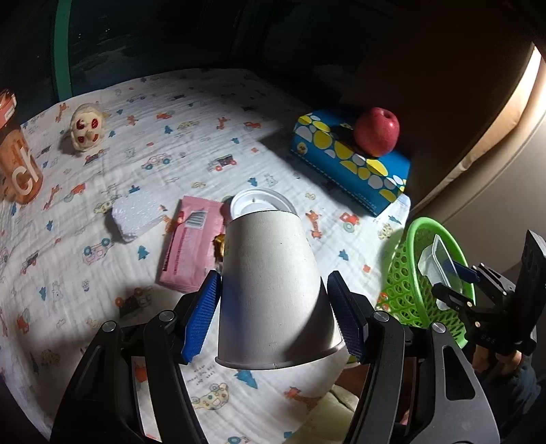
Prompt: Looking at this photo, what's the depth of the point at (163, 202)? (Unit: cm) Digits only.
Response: 27

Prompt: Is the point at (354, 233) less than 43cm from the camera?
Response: Yes.

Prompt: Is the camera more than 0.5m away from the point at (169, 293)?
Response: No.

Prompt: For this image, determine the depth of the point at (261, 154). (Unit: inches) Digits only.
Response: 15

